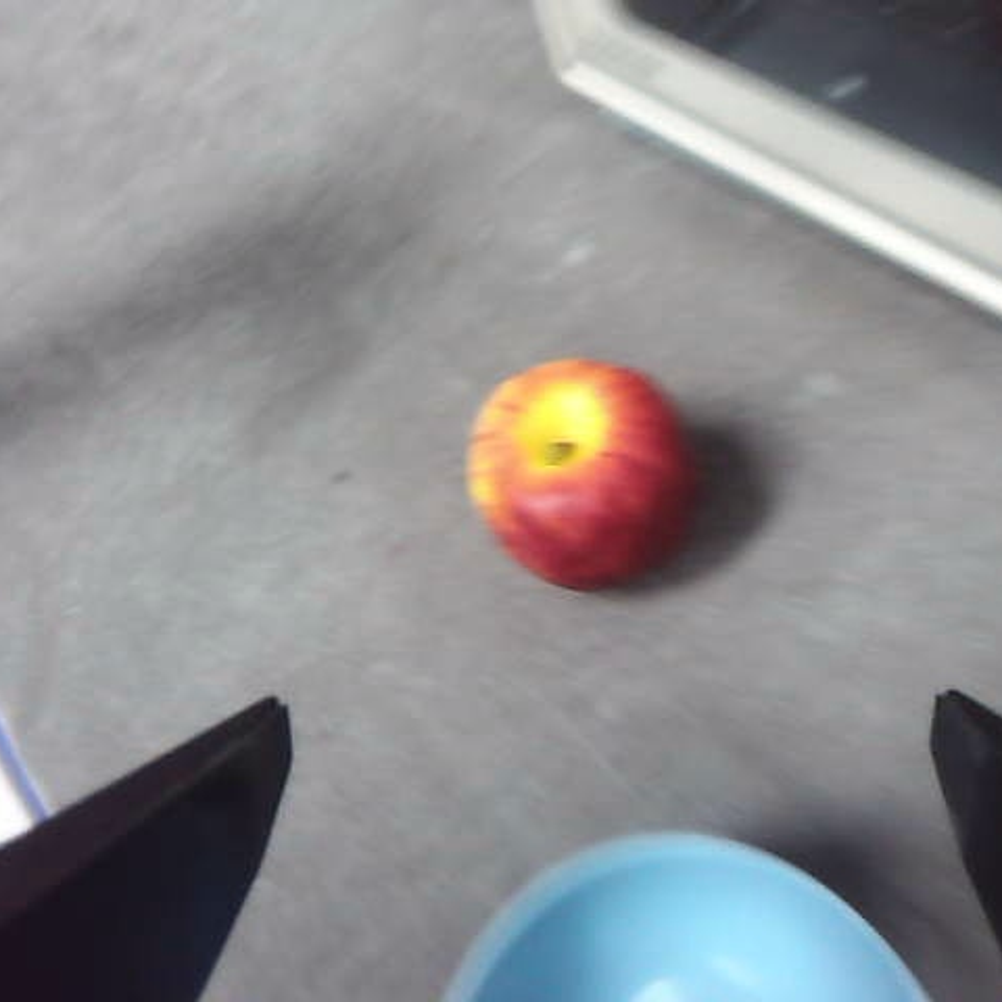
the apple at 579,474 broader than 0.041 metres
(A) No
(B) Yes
(B) Yes
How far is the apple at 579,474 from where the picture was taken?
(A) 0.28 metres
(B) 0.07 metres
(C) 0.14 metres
(A) 0.28 metres
